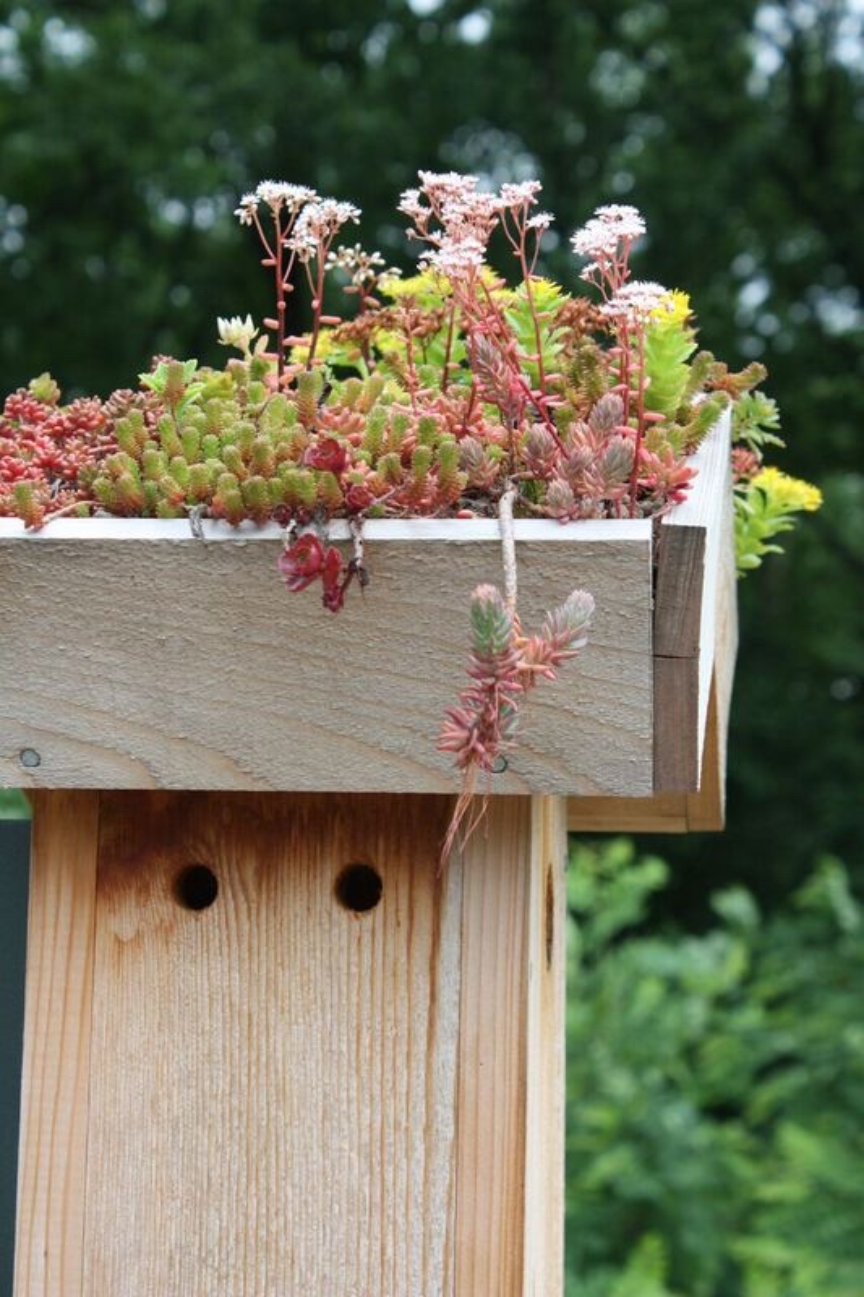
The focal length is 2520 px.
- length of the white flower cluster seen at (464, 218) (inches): 2
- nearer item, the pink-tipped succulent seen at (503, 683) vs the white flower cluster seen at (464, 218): pink-tipped succulent
